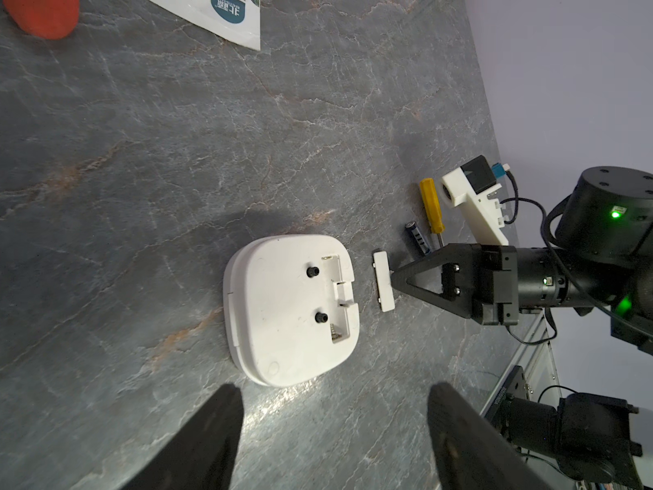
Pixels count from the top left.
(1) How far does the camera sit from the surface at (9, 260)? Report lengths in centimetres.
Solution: 13 cm
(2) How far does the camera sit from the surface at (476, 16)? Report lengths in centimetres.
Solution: 57 cm
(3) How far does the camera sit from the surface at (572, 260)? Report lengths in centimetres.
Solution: 23 cm
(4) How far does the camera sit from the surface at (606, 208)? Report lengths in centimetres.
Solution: 20 cm
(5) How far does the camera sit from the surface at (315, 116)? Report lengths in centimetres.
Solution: 26 cm
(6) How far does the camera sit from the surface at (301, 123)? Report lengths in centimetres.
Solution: 25 cm
